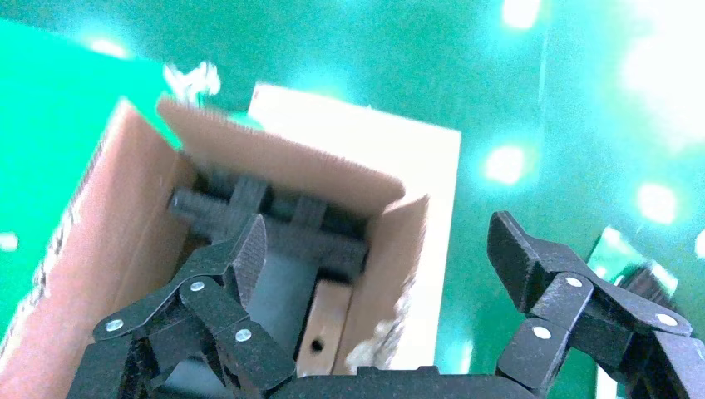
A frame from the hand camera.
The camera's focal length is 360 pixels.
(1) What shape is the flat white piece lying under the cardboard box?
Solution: Rectangular
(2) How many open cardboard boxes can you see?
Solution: One
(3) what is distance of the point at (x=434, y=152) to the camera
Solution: I'd say 54.1 cm.
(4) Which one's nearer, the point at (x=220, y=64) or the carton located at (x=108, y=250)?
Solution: The carton located at (x=108, y=250) is closer.
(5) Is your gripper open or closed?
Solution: Your gripper is open.
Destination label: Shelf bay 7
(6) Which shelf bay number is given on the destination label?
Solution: Bay 7
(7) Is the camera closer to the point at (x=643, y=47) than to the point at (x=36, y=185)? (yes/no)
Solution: No.
